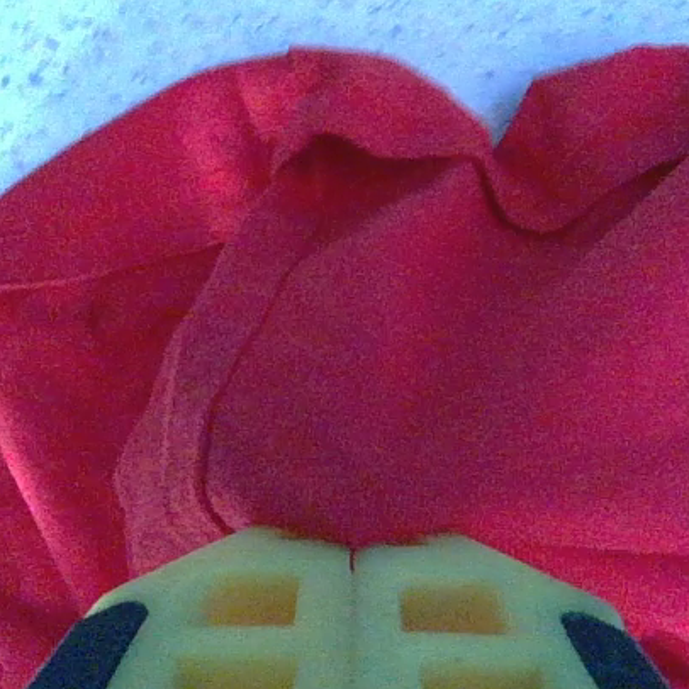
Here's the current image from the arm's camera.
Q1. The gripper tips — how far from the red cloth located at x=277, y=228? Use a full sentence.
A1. The gap between the jaw tips and the red cloth located at x=277, y=228 is about 9.0 cm.

